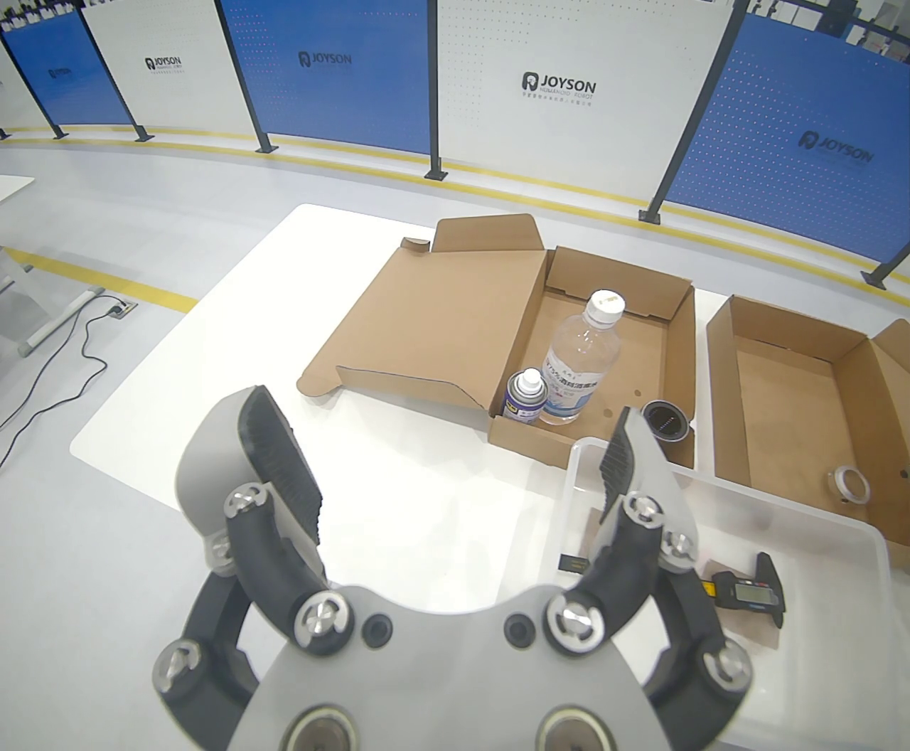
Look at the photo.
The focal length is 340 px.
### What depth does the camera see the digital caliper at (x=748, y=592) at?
approximately 12.4 inches

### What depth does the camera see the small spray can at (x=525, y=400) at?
approximately 13.5 inches

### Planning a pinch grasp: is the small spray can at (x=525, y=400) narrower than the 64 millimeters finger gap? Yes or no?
yes

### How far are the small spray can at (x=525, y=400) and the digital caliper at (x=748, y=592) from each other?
approximately 11.5 inches

